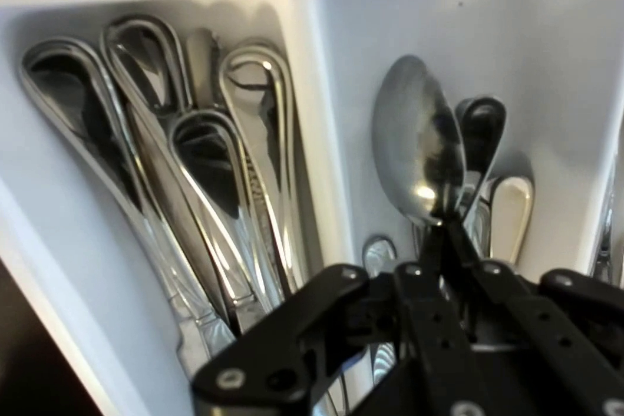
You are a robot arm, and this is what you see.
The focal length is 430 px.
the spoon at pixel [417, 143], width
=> ~1.2 inches
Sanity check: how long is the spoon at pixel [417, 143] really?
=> ~2.3 inches
